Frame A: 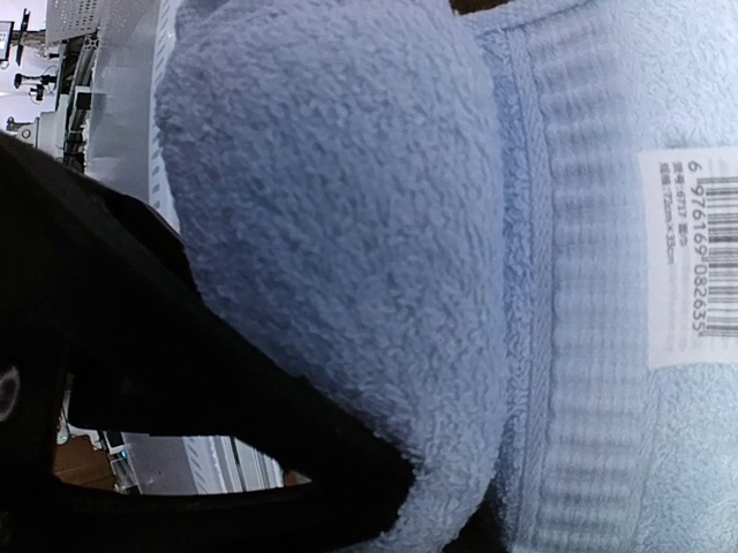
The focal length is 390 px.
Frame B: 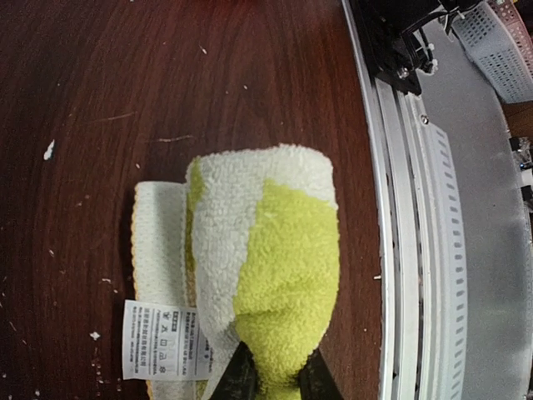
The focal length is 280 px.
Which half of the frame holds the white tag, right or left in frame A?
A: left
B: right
B
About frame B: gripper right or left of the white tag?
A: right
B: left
A
